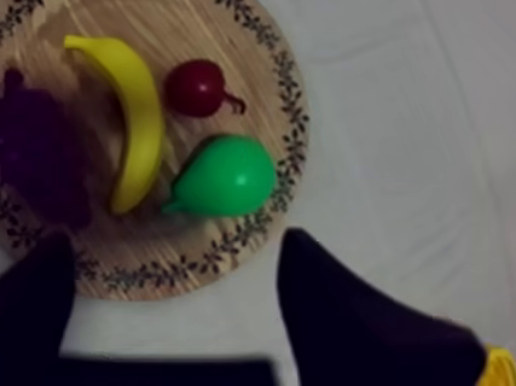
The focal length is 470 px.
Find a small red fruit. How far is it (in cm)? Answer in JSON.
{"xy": [196, 87], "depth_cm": 35.5}
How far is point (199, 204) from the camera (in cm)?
35.3
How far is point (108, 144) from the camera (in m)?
0.372
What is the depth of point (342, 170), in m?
0.433
